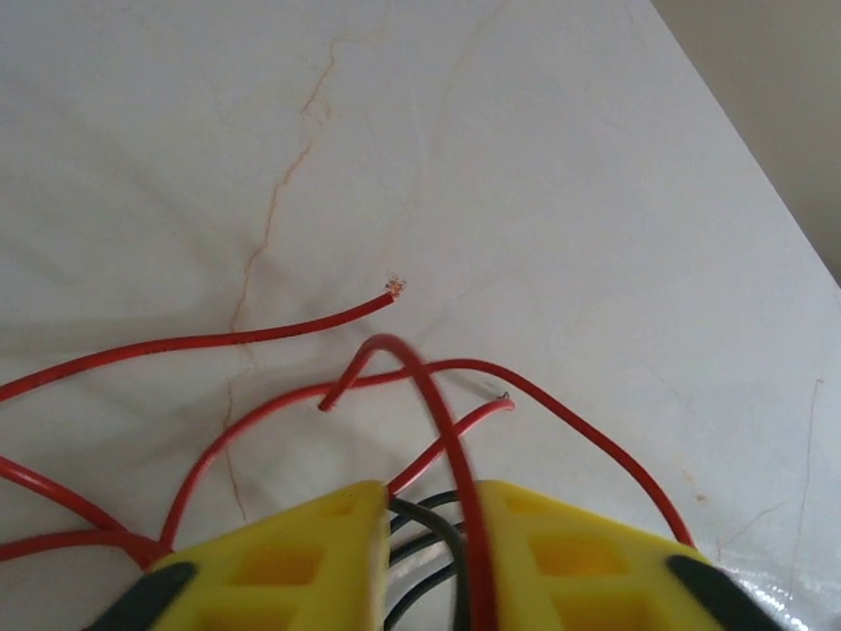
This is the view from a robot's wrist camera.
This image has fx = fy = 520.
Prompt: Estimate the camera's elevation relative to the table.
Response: 0.145 m

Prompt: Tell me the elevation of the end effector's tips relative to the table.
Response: 0.058 m

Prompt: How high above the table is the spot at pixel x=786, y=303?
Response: 0.000 m

